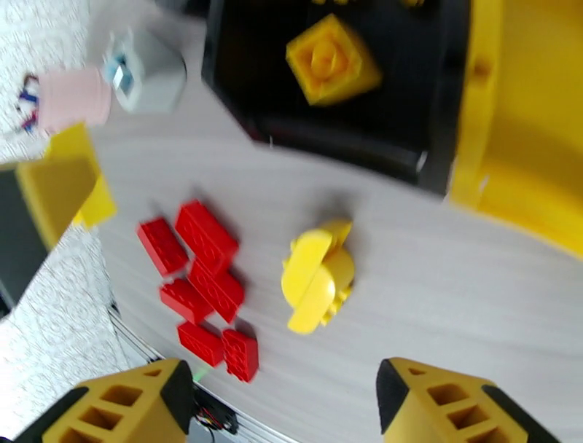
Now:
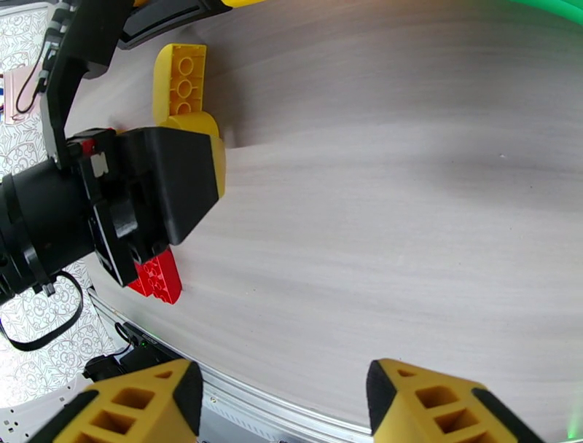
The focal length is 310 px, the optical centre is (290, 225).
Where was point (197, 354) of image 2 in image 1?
[250, 411]
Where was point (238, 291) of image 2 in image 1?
[330, 389]
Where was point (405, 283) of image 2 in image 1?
hidden
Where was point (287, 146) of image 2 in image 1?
[431, 315]
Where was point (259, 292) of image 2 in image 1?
[353, 395]
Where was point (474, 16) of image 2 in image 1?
out of view
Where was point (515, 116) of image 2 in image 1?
out of view
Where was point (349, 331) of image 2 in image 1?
hidden
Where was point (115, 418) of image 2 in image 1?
on the gripper
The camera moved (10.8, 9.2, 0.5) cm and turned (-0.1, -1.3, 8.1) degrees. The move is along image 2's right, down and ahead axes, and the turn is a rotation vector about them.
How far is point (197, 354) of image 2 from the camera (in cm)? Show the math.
In image 1: (250, 411)
Lens distortion: too large to triangulate
Estimated depth ≈ 35.3 cm
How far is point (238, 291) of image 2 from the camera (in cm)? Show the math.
In image 1: (330, 389)
Lens distortion: too large to triangulate
Estimated depth ≈ 25.2 cm
